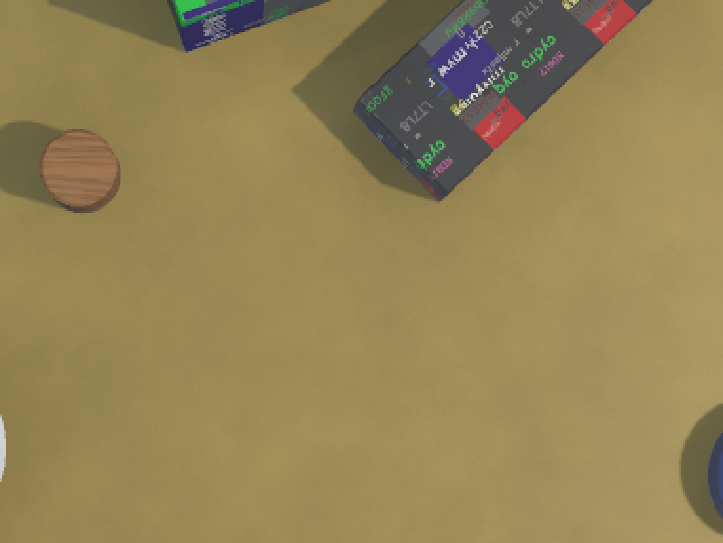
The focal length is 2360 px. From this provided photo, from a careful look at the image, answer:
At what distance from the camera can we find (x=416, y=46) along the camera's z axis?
86.1 centimetres

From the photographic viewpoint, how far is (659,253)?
2.946 feet

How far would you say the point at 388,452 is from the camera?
0.888 meters

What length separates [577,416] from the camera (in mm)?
893

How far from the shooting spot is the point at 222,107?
2.930 ft

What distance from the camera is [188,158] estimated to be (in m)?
0.891

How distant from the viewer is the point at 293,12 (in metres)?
0.891

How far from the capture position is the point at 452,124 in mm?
860
